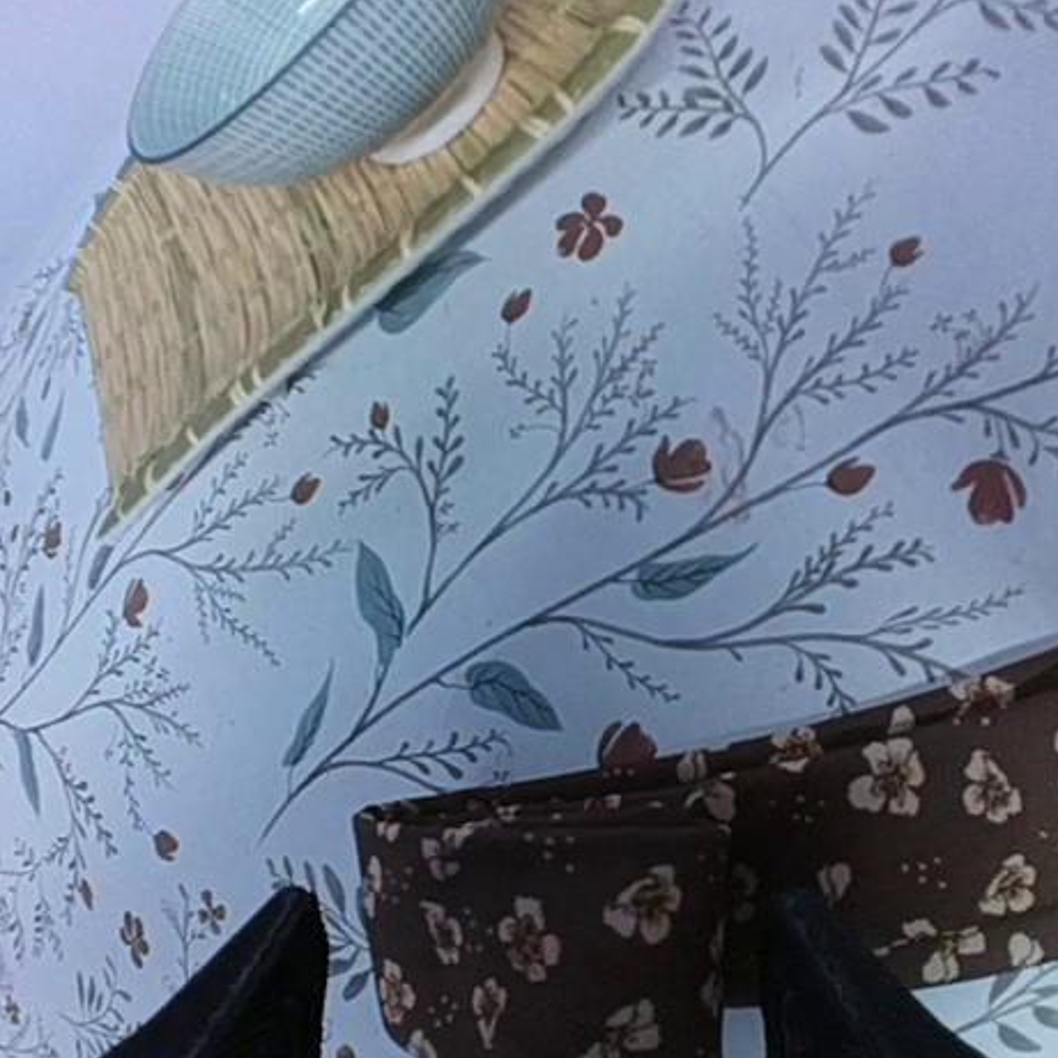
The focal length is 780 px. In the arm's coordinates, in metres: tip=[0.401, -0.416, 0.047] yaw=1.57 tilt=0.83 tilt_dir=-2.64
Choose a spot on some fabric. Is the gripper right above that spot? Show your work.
Fabric: at (104, 796)
Where the gripper would land: (542, 928)
Gap right in the picture ≈ -0.182 m
Gap up in the picture ≈ 0.000 m
Picture right, in the arm's axes = (cos(yaw), sin(yaw)) = (cos(1.57), sin(1.57)) = (0.001, 1.000)
Picture up, in the arm's axes = (-sin(yaw), cos(yaw)) = (-1.000, 0.001)
Move = gap right × picture right + gap up × picture up = -0.182 × (0.001, 1.000) + 0.000 × (-1.000, 0.001) = (0.000, -0.182) m
Target = tip + move = (0.401, -0.416) + (0.000, -0.182) = (0.401, -0.598) m
Length of the move = √(0.000² + (-0.182)²) = 0.182 m
Lined up (within 0.02 m)? 0.182 ≥ 0.02, so no
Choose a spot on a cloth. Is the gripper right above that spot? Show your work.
Cloth: at (564, 923)
Where the gripper would land: (542, 928)
Gap right in the picture ≈ 0.005 m
Gap up in the picture ≈ 0.002 m
Picture right, in the arm's axes = (cos(yaw), sin(yaw)) = (cos(1.57), sin(1.57)) = (0.001, 1.000)
Picture up, in the arm's axes = (-sin(yaw), cos(yaw)) = (-1.000, 0.001)
Move = gap right × picture right + gap up × picture up = 0.005 × (0.001, 1.000) + 0.002 × (-1.000, 0.001) = (-0.002, 0.005) m
Target = tip + move = (0.401, -0.416) + (-0.002, 0.005) = (0.399, -0.411) m
Length of the move = √((-0.002)² + 0.005²) = 0.005 m
Lined up (within 0.02 m)? 0.005 < 0.02, so yes
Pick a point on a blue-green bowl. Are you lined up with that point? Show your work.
Blue-green bowl: at (313, 104)
Where the gripper would land: (542, 928)
Gap right in the picture ≈ -0.037 m
Gap up in the picture ≈ 0.136 m
Picture right, in the arm's axes = (cos(yaw), sin(yaw)) = (cos(1.57), sin(1.57)) = (0.001, 1.000)
Picture up, in the arm's axes = (-sin(yaw), cos(yaw)) = (-1.000, 0.001)
Move = gap right × picture right + gap up × picture up = -0.037 × (0.001, 1.000) + 0.136 × (-1.000, 0.001) = (-0.136, -0.037) m
Target = tip + move = (0.401, -0.416) + (-0.136, -0.037) = (0.265, -0.453) m
Length of the move = √((-0.136)² + (-0.037)²) = 0.141 m
Lined up (within 0.02 m)? 0.141 ≥ 0.02, so no
